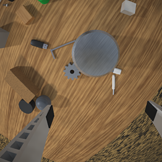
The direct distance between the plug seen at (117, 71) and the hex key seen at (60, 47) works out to 0.15 m.
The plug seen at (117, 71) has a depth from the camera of 0.26 m.
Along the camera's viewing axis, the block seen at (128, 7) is 0.19 m out.
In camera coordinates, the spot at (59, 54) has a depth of 0.26 m.
